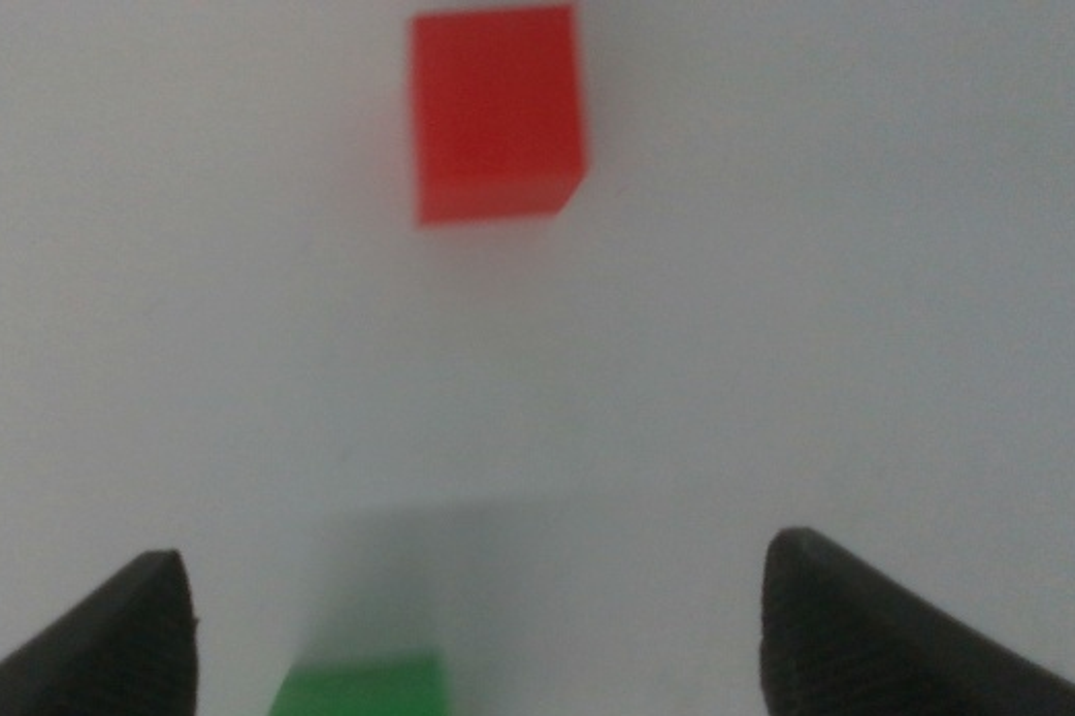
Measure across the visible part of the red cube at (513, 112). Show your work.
Real size ≈ 5.0 cm
Edge pixels: (411, 121), (582, 107)
Size in pixels = √((582 - 411)² + (121 - 107)²) = 172 px
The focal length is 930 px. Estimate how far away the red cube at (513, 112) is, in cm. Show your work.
Distance = focal length × real size / size in pixels = 930 × 5.0 / 172 = 27.0 cm
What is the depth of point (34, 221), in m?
0.32
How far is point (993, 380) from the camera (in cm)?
32.9
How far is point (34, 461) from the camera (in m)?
0.31
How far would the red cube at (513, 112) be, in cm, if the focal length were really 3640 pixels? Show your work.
Distance = focal length × real size / size in pixels = 3640 × 5.0 / 172 = 105.8 cm
